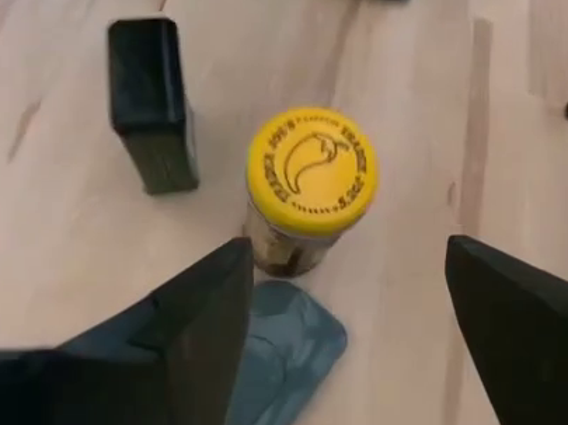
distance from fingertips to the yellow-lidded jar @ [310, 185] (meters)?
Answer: The fingertips are 0.047 meters from the yellow-lidded jar @ [310, 185].
